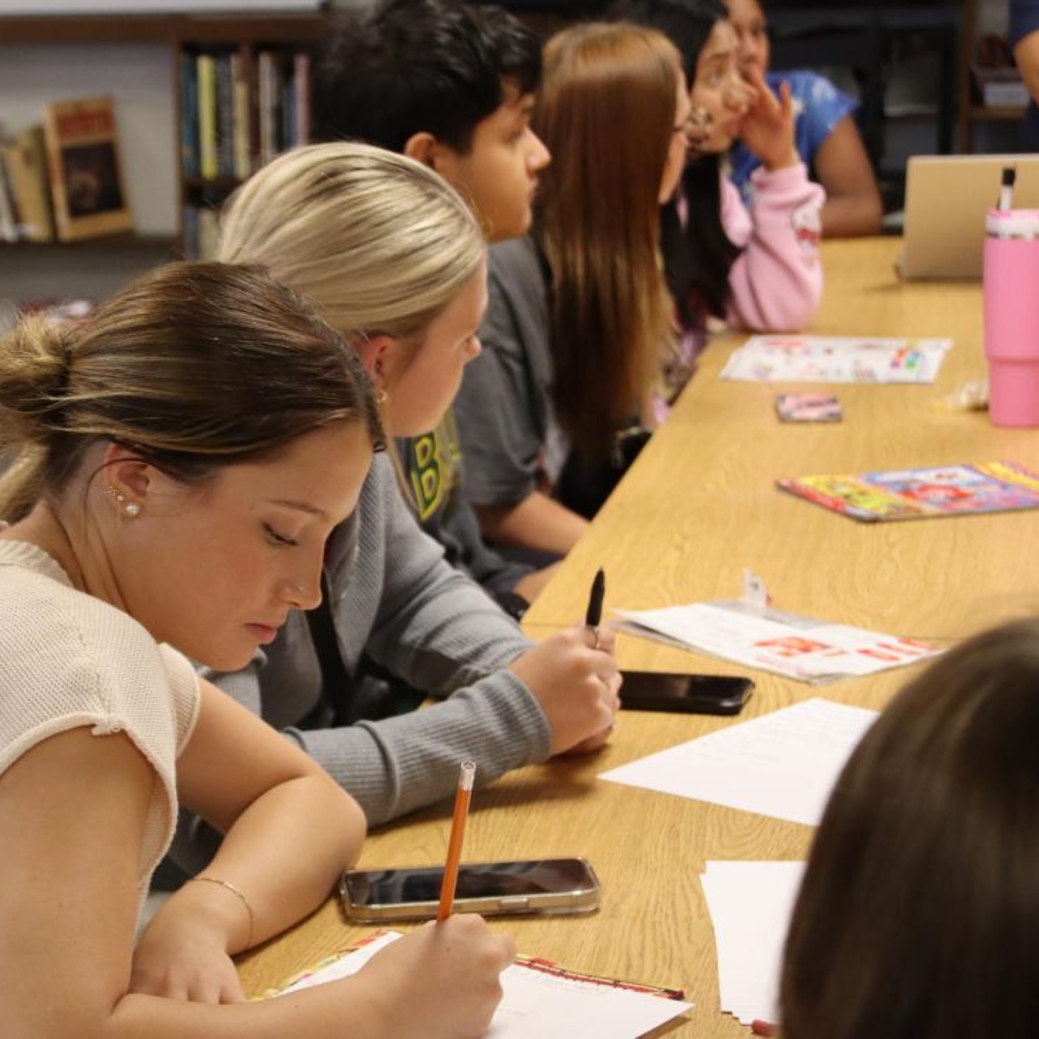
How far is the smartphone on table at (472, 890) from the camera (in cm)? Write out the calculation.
Opposite edges: (337, 900), (598, 883)
True size ~ 16.8 cm
Apparent size = sqrt((598 - 337)**2 + (900 - 883)**2) = 262 px
Focal length ~ 1970 px
Depth = focal length * true size / apparent size = 1970 * 16.8 / 262 = 126.3 cm
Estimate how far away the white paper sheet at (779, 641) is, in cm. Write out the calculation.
Opposite edges: (625, 612), (897, 667)
True size ~ 24.2 cm
Apparent size = sqrt((897 - 625)**2 + (667 - 612)**2) = 278 px
Depth = focal length * true size / apparent size = 1970 * 24.2 / 278 = 171.5 cm
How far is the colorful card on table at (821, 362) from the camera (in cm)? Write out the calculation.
Opposite edges: (729, 357), (943, 362)
True size ~ 32.3 cm
Apparent size = sqrt((943 - 729)**2 + (362 - 357)**2) = 214 px
Depth = focal length * true size / apparent size = 1970 * 32.3 / 214 = 297.3 cm
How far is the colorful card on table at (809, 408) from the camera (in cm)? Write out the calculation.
Opposite edges: (775, 408), (842, 408)
True size ~ 9.0 cm
Apparent size = 842 - 775 = 67 px
Depth = focal length * true size / apparent size = 1970 * 9.0 / 67 = 264.6 cm
